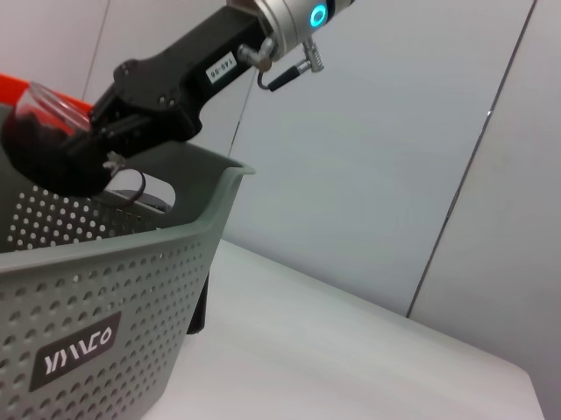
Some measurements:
[request] Which would the camera see as farther away: point (270, 185) or point (133, 129)? Reply in plain English.
[reply] As for point (270, 185) and point (133, 129), the farther away is point (270, 185).
[request] What's the z-distance of point (336, 363) from the camera? Reply in plain English.
[reply] Looking through the camera, point (336, 363) is about 58.4 centimeters away.
[request] Less than 120 centimeters between the lens and point (454, 174)? (Y/N)
[reply] Y
